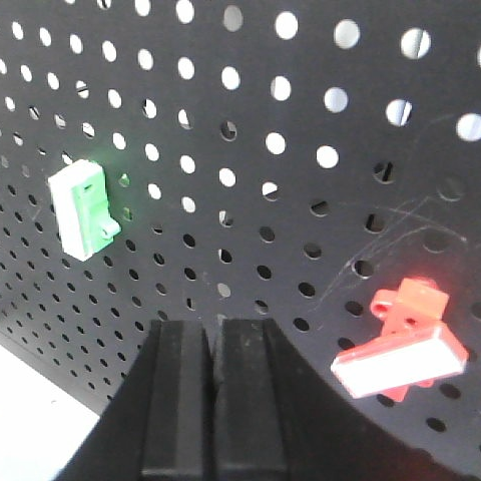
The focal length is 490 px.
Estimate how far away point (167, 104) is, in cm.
17.3
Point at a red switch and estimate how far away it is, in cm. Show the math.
Pixel: (417, 351)
Edge pixels: (333, 371), (442, 321)
Size in the image = √((442 - 333)² + (371 - 321)²) = 120 px
True size ≈ 3.6 cm
Depth = focal length × true size / size in the image = 490 × 3.6 / 120 = 14.7 cm
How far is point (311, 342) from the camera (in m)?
0.18
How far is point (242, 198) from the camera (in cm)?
17.4
